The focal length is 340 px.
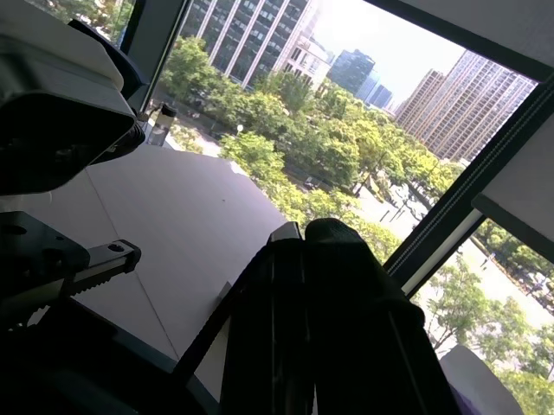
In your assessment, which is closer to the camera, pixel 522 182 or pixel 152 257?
pixel 152 257

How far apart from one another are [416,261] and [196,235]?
18.91 inches

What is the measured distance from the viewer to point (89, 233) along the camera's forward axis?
42.2cm

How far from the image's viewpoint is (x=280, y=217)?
78.9cm

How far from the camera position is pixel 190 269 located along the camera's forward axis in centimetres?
46.5

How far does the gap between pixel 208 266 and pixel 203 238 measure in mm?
67

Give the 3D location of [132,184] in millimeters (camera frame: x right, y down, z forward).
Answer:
(-229, -39, 565)

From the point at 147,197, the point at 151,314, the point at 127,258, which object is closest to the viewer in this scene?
the point at 127,258

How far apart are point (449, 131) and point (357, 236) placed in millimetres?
925

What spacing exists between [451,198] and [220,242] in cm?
48.4

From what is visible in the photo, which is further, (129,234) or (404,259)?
(404,259)

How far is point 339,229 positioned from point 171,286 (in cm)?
37.4

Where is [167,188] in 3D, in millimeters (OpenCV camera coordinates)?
(-188, -36, 616)

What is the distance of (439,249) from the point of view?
0.759 meters

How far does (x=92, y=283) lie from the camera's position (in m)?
0.139

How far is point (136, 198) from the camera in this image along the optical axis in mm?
535

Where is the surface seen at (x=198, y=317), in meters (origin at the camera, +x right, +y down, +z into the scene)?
(-0.086, 0.129, 0.402)

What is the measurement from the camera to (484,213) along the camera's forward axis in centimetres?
65.6

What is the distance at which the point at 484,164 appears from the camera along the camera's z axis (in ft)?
2.169

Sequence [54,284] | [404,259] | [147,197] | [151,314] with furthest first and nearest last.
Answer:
[404,259] → [147,197] → [151,314] → [54,284]

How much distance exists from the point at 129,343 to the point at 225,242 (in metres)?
0.444

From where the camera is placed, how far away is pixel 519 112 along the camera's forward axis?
63.0 cm

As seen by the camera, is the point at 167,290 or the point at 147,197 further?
the point at 147,197
